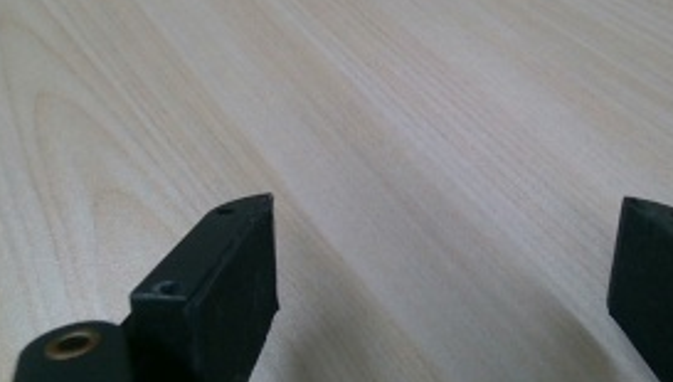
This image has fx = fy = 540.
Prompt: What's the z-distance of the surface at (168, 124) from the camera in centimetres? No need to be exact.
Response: It's 15 cm away.

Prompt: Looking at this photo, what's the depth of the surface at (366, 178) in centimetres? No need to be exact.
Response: That's 13 cm.

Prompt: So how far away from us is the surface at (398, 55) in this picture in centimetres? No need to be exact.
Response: Estimated at 15 cm.

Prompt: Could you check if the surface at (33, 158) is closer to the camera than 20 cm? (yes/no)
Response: yes

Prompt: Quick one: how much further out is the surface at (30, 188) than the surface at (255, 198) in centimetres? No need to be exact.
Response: Looks like 5 cm.

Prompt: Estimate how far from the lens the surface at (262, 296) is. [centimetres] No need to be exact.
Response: It's 9 cm away.

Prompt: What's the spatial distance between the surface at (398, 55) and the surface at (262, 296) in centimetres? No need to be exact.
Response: It comes to 9 cm.

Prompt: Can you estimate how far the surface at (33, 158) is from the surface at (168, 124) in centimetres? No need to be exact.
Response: I get 4 cm.

